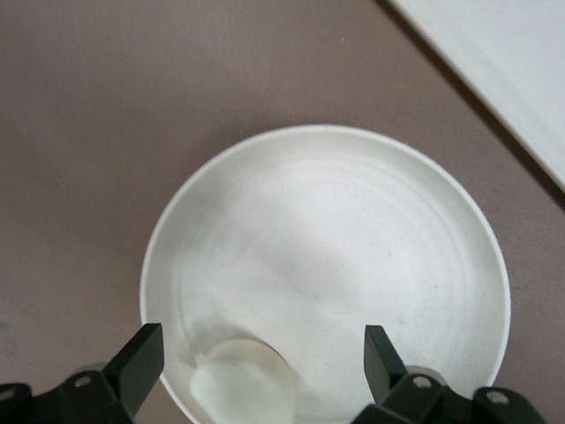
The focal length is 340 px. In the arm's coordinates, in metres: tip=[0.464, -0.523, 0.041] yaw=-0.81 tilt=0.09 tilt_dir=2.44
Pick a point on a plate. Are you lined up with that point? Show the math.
Plate: pixel (314, 233)
Spot straight below the gripper: (274, 310)
Offset right in the picture ≈ 0.024 m
Offset up in the picture ≈ 0.047 m
Picture right, in the arm's axes = (cos(yaw), sin(yaw)) = (cos(-0.81), sin(-0.81)) = (0.689, -0.724)
Picture up, in the arm's axes = (-sin(yaw), cos(yaw)) = (0.724, 0.689)
Move = offset right × picture right + offset up × picture up = 0.024 × (0.689, -0.724) + 0.047 × (0.724, 0.689) = (0.051, 0.015) m
New position = tip + move = (0.464, -0.523) + (0.051, 0.015) = (0.515, -0.508) m
Distance to move = √(0.051² + 0.015²) = 0.053 m
Lined up (within 0.02 m)? 0.053 ≥ 0.02, so no
